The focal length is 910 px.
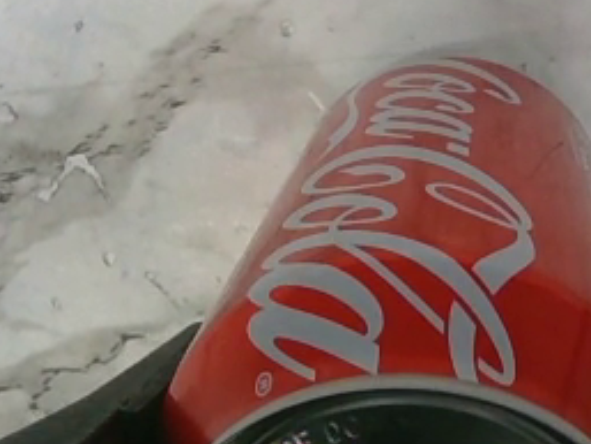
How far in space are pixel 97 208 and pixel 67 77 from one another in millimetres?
30

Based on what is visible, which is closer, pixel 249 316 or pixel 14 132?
pixel 249 316

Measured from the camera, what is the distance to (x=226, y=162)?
0.678ft

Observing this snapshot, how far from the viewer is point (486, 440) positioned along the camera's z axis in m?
0.089

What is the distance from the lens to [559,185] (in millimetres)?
131

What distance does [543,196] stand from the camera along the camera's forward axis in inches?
4.85

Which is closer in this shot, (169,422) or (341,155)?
(169,422)

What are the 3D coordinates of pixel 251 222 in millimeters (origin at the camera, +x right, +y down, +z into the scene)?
(-9, 0, 212)

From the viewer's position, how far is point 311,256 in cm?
10.8

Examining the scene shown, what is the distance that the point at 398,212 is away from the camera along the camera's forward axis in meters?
0.113

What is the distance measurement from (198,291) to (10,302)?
0.149 feet

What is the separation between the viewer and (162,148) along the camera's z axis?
208 millimetres

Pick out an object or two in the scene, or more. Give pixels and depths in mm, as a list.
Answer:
- red Coca-Cola can (428, 247): 105 mm

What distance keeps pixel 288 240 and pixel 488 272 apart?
1.06 inches

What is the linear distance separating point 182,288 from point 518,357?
5.44 inches

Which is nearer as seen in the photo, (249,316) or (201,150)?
(249,316)

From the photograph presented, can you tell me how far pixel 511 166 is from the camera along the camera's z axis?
12.9 cm

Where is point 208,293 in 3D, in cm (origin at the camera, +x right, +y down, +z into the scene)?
(-2.0, 1.7, 22.1)
